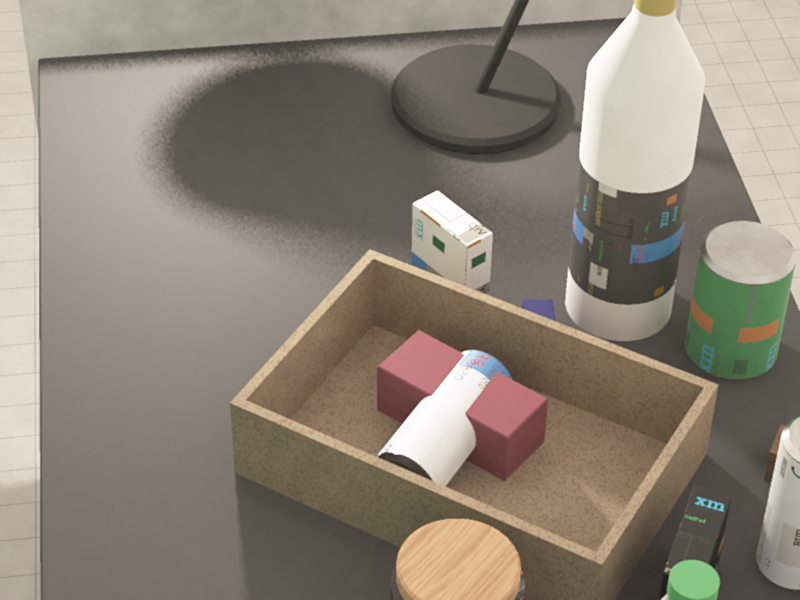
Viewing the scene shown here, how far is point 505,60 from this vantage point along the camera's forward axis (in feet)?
5.981

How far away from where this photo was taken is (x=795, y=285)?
2.529 m

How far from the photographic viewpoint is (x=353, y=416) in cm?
149.2

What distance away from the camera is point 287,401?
1.470 m

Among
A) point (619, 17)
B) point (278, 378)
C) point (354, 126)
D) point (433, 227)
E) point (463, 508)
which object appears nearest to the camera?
point (463, 508)

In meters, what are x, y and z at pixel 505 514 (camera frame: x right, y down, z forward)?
(0.073, 0.148, 1.323)

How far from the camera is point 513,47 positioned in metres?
1.871

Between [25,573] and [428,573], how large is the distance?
1.017 meters

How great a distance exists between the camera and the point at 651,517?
1376mm

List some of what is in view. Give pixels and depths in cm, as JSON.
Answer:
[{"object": "can", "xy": [739, 299], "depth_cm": 147.0}, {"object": "box", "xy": [699, 531], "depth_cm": 131.9}]

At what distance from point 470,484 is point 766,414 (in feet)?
0.812

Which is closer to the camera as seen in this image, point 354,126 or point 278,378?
point 278,378

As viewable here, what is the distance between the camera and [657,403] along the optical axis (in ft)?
4.768

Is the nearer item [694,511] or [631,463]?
[694,511]

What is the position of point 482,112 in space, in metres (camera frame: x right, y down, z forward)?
(0.076, -0.172, 1.761)

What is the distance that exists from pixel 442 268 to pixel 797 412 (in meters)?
0.306

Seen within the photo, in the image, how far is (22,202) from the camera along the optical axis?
2635mm

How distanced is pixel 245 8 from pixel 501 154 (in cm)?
29.8
